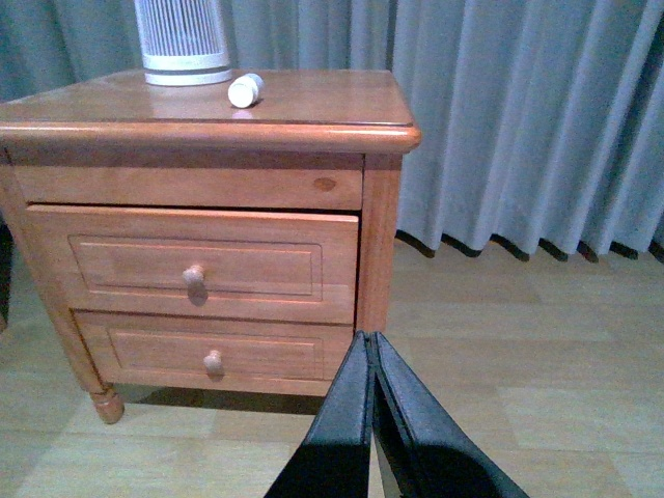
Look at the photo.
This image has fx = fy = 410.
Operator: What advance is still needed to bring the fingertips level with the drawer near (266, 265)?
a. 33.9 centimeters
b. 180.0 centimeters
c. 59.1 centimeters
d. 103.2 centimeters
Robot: a.
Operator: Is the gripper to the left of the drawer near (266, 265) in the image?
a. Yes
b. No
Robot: b.
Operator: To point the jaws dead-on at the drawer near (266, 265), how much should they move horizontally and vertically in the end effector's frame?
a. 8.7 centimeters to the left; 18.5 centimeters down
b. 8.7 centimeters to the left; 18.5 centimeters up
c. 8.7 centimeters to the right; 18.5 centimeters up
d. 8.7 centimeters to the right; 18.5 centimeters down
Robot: a.
